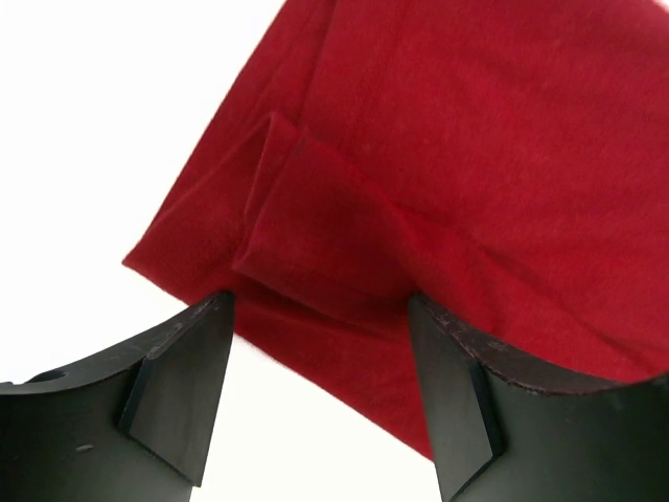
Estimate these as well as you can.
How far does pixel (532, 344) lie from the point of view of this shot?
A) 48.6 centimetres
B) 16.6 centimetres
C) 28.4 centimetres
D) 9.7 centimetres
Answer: B
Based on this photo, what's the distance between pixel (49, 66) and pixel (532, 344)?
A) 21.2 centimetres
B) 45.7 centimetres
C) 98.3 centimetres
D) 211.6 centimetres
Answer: A
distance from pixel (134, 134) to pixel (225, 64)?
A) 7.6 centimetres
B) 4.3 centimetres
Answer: B
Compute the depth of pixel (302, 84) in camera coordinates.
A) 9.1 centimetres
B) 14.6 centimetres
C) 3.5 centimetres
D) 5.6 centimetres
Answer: B
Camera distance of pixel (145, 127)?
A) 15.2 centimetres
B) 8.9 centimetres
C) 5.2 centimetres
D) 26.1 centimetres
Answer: A
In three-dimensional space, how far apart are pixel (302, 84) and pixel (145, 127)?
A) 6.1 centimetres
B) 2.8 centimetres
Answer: A
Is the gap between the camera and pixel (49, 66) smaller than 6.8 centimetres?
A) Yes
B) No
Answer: B
